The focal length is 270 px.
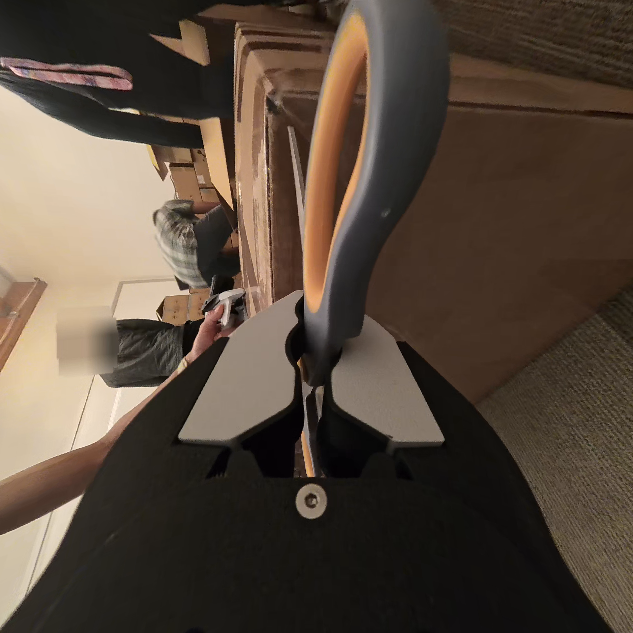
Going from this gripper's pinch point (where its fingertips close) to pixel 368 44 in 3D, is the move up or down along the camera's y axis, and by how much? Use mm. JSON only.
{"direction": "up", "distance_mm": 41}

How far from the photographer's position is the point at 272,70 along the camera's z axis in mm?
127

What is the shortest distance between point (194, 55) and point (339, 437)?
1126 millimetres

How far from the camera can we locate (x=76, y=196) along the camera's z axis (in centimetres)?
262.2

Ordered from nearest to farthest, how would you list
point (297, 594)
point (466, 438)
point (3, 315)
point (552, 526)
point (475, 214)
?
point (297, 594)
point (466, 438)
point (475, 214)
point (552, 526)
point (3, 315)

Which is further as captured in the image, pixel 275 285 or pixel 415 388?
pixel 275 285

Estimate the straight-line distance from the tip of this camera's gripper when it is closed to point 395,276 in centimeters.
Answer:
7.8

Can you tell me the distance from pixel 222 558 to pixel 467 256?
8.25 inches

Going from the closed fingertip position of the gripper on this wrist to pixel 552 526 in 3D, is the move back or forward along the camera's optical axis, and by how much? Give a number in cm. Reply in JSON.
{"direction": "forward", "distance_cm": 24.9}

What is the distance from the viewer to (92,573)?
0.131 feet

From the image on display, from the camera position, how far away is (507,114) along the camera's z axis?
0.13 m

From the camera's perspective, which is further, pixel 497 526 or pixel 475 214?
pixel 475 214

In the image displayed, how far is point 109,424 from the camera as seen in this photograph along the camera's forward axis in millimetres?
2497

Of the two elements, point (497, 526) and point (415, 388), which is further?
point (415, 388)

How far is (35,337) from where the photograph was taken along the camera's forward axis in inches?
115.65

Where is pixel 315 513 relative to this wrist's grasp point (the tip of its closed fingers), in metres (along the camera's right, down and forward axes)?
(0.002, 0.046, -0.095)

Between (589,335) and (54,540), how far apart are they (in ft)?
10.87

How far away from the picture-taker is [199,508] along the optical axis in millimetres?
47

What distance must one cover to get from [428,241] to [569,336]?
31.5 cm

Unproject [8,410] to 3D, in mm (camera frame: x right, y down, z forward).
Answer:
(-2891, 879, 2489)

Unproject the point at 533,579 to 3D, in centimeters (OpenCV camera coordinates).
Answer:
(3.3, 4.0, 4.1)

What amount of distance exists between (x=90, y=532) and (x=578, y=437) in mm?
500

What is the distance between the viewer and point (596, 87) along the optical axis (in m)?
0.18

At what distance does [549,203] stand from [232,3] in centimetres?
110.2

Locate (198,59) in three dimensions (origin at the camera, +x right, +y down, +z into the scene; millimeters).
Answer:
(-343, -747, 771)

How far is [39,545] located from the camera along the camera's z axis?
1981 millimetres

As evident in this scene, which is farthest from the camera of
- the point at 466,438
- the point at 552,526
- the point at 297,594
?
the point at 552,526
